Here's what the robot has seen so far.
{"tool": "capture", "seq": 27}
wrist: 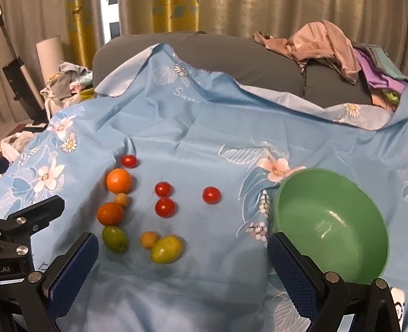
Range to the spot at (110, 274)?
20.4 cm.
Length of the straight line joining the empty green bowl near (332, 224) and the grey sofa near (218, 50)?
58.1 cm.
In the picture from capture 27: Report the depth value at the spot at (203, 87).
58.4 cm.
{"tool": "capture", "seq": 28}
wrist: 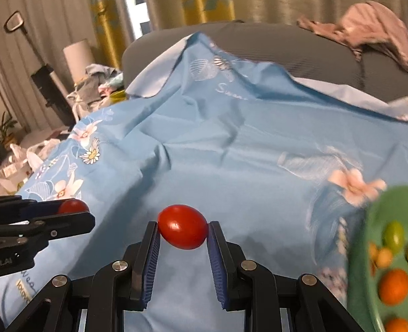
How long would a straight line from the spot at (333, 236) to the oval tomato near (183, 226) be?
18.2 cm.
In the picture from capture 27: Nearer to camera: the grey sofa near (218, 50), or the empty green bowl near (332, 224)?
The empty green bowl.
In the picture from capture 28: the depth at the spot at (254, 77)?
46.5 cm.
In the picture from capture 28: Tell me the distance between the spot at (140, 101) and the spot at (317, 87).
48.3 cm.
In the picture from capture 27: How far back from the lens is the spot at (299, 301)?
6.9 cm.
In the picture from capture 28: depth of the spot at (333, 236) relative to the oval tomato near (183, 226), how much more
7.9 cm.
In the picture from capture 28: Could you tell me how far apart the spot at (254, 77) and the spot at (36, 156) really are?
71.7 cm.
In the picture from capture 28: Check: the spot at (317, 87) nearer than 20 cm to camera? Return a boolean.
False
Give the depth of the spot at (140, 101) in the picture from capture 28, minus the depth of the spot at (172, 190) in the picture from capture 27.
19.5 cm.
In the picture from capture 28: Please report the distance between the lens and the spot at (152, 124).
44.4 cm.
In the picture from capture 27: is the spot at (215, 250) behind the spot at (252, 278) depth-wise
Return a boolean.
True
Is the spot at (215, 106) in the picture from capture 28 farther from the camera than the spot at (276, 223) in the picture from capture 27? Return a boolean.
True
